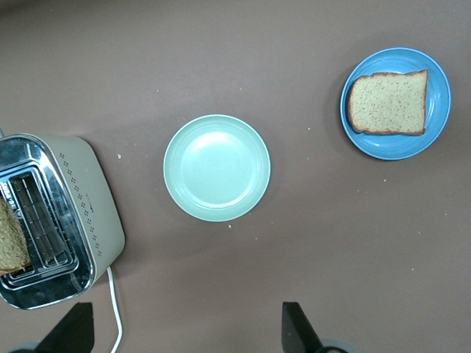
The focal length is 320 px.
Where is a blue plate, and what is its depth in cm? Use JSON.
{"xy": [403, 60], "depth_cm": 57.7}
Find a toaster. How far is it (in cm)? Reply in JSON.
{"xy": [49, 178], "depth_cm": 44.2}
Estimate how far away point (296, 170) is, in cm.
61.6
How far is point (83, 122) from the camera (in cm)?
61.0
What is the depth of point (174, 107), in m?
0.603
